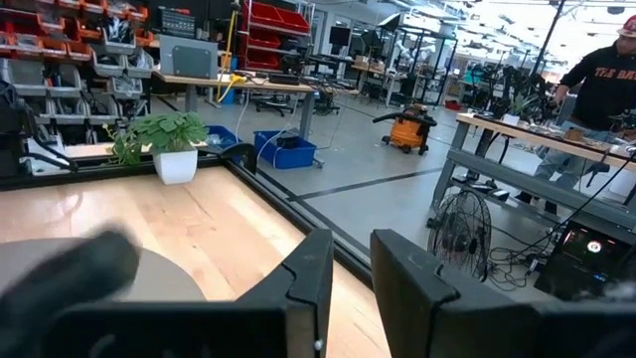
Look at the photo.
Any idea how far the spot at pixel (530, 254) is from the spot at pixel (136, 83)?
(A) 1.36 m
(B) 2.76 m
B
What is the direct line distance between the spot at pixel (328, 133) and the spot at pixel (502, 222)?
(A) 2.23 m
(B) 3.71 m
A
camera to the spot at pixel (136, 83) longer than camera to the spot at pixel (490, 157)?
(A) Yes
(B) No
B
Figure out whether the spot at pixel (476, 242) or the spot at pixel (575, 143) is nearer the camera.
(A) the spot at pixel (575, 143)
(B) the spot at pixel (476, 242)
B
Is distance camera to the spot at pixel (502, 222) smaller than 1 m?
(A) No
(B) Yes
A
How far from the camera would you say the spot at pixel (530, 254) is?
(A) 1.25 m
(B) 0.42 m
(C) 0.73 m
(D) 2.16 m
D
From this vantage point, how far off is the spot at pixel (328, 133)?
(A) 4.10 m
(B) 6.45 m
A
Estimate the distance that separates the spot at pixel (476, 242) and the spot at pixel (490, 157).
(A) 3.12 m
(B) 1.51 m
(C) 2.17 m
B
